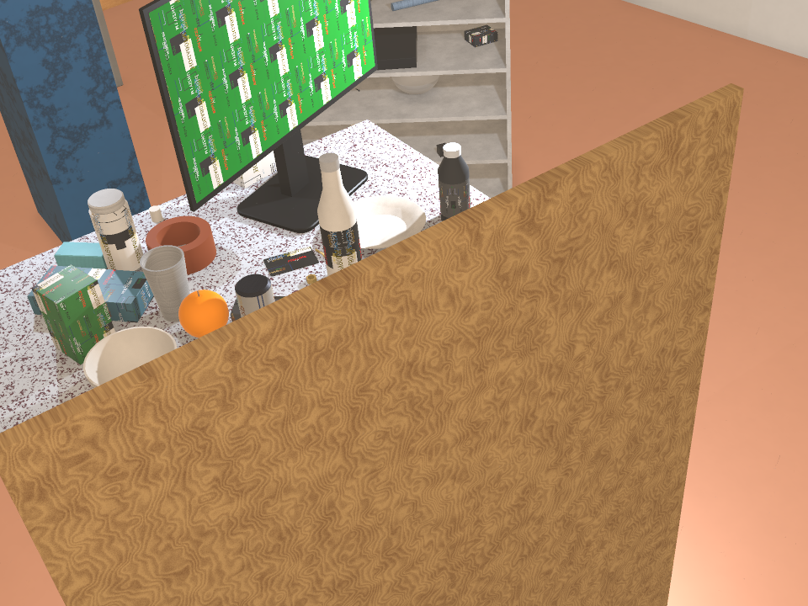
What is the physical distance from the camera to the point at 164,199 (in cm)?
351.3

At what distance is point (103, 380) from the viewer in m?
1.475

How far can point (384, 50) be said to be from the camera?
121.98 inches

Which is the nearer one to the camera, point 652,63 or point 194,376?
point 194,376

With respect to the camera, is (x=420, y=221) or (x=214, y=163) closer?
(x=214, y=163)

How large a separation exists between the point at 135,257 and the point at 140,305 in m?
0.124

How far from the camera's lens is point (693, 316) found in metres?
1.431

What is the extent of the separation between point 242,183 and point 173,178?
182.4cm

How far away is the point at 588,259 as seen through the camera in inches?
47.70

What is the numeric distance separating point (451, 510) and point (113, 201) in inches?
30.22

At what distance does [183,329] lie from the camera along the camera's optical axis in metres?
1.579

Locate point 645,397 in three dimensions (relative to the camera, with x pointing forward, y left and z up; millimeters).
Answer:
(1464, -356, -140)

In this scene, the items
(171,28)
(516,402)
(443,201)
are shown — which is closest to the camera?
(516,402)

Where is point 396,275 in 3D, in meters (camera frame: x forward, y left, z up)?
(1.025, 0.008, 0.028)

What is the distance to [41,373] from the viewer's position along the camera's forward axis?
1.524m

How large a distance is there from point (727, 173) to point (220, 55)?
2.577 feet

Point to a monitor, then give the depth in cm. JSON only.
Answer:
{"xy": [257, 93], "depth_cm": 165.3}

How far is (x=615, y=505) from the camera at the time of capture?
157.9 centimetres
